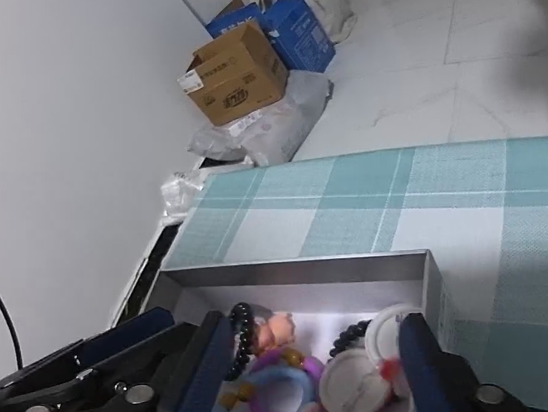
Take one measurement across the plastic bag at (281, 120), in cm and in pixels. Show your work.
Real size ≈ 40.4 cm
Edge pixels: (220, 160), (329, 91)
Size in pixels = sqrt((329 - 220)^2 + (160 - 91)^2) = 129 px
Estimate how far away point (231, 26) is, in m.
1.128
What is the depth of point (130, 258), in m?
1.003
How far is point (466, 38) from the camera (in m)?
1.033
